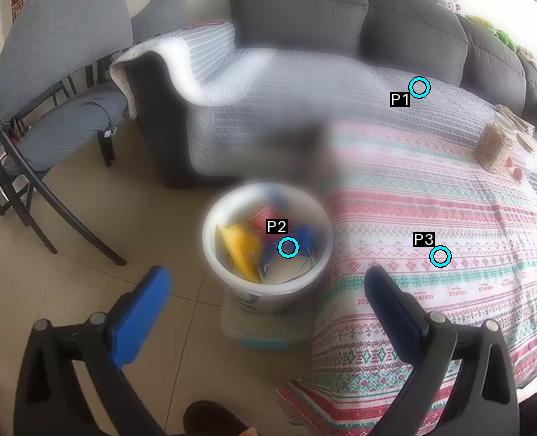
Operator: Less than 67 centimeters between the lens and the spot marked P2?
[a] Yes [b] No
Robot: a
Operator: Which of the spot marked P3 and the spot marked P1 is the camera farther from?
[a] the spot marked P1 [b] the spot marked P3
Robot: a
